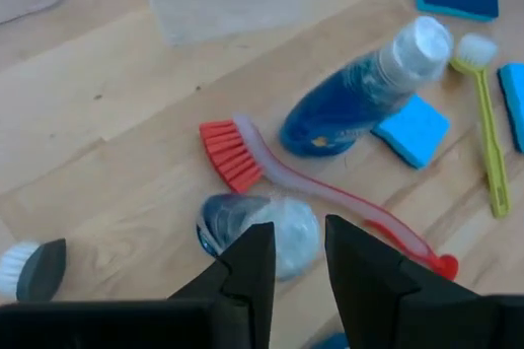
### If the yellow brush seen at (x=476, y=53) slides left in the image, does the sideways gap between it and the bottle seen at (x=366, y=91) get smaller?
yes

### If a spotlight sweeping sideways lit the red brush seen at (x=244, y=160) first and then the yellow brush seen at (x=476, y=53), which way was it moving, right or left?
right

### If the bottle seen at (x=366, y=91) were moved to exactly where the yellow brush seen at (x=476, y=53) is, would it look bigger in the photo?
no

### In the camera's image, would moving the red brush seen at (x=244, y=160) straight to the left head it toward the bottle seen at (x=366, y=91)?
no

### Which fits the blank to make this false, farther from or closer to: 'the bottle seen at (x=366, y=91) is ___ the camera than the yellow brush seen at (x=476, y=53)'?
farther from

